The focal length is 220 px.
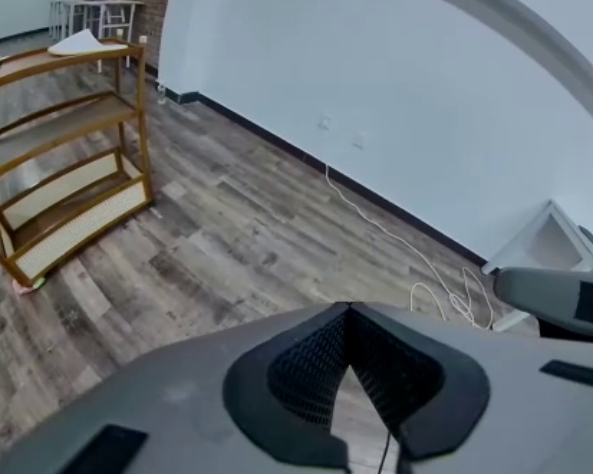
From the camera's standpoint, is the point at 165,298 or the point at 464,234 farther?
the point at 464,234

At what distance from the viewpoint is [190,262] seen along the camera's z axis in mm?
883

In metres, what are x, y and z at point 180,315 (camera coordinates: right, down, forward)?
(-0.411, 0.279, 0.753)

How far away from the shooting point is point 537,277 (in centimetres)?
8.0

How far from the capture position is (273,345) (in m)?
0.077

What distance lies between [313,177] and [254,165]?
0.405m

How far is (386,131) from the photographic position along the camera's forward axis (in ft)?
3.720

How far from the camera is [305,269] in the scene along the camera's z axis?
100.8cm

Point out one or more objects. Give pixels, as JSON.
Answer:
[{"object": "rack", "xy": [40, 141]}]

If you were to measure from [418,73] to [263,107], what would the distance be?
3.592 ft

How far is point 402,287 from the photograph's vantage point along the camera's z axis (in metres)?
1.066

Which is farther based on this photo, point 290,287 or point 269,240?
point 269,240

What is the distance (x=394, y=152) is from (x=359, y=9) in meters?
0.895

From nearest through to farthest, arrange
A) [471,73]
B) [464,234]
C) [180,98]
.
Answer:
[471,73], [464,234], [180,98]

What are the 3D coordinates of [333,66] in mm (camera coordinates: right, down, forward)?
(183, -1013, 1051)

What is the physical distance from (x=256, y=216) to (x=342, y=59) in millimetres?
1034

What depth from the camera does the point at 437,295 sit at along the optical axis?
1.082m

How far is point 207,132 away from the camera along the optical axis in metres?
1.465
